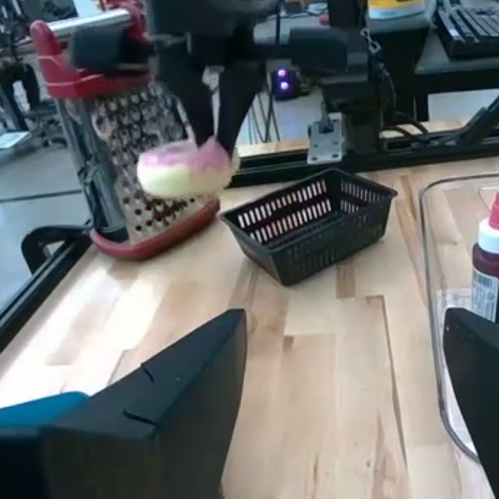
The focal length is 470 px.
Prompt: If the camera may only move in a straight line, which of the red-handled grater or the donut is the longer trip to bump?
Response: The red-handled grater

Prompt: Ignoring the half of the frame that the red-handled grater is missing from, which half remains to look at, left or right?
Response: Left

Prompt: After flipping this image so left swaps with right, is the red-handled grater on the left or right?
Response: Right

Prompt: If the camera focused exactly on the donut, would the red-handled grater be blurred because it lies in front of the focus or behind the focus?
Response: Behind the focus

